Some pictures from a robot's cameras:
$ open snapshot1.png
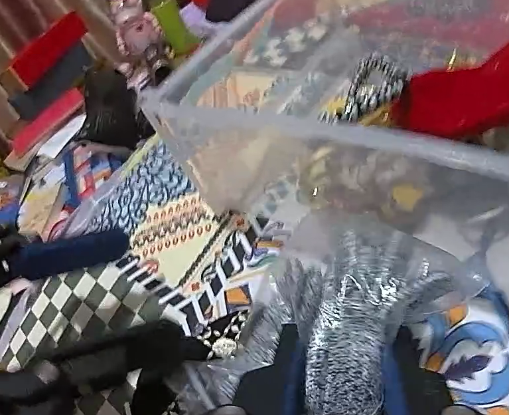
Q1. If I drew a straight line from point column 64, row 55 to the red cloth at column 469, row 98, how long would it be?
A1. They're about 1.208m apart.

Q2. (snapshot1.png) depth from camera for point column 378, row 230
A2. 0.132m, roughly.

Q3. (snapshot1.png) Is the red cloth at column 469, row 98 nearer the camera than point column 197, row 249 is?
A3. Yep

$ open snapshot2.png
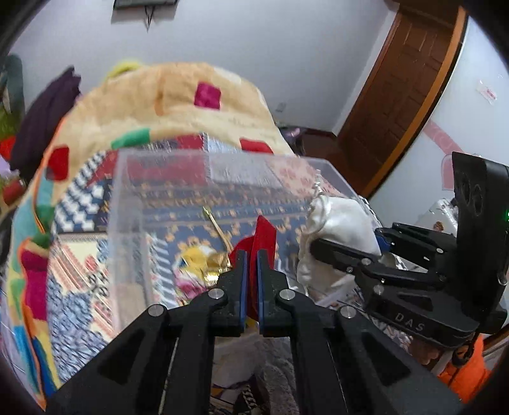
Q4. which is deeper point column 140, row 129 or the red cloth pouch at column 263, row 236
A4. Point column 140, row 129.

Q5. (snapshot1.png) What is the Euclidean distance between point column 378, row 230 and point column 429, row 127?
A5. I'd say 0.045m.

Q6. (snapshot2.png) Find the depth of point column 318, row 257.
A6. Close to 0.143m.

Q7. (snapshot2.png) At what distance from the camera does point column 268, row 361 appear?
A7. About 0.130m from the camera.

